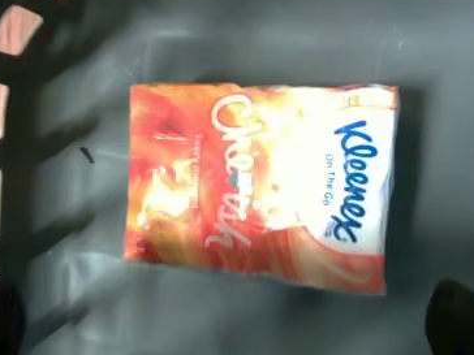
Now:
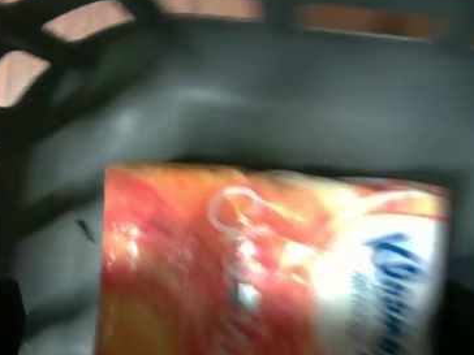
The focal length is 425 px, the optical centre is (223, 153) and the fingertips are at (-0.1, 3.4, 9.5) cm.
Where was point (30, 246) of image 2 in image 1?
[44, 171]
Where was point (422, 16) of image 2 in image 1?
out of view
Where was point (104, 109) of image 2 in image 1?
[93, 54]
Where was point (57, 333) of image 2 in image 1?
[72, 242]
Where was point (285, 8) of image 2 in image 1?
out of view
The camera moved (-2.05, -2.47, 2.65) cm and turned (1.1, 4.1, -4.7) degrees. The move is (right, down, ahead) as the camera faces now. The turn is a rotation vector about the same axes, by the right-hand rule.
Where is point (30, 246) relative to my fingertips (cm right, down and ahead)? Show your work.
Same point in image 1: (44, 171)
Lens distortion: small
Corrected for the turn = (44, 171) rotated by (-1.1, -4.1, 4.7) degrees = (6, 163)
Shift in y = 163 - 246 = -83 px
Pixels from centre = 163 - 153 = 10 px
Depth = (focal length · move down - pixels from centre · move ahead) / shift = (425 · (-2.47) - 10 · 2.65) / (-83) = (-1049.75 - 26.5) / (-83) = -1076.25 / (-83) = 13.0 cm
Right of the camera = (x - centre x) · depth / focal length = (30 - 223) · 13.0 / 425 = -5.9 cm
Down from the camera = (y - centre y) · depth / focal length = (246 - 153) · 13.0 / 425 = 2.8 cm
From the fingertips = (right, down, depth) - fingertips = (-5.9, 2.8, 13.0) - (-0.1, 3.4, 9.5) = (-5.8, -0.6, 3.5) cm
Between the fingers? no
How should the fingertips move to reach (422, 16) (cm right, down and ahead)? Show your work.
Same point in image 1: out of view, so can't triangulate
Estimated depth ≈ 9.0 cm
Right of the camera = (x - centre x) · depth / focal length = (422 - 223) · 9.0 / 425 = 4.2 cm
Down from the camera = (y - centre y) · depth / focal length = (16 - 153) · 9.0 / 425 = -2.9 cm
From the fingertips = (right, down, depth) - fingertips = (4.2, -2.9, 9.0) - (-0.1, 3.4, 9.5) = (4.3, -6.3, -0.5) cm
Between the fingers? no
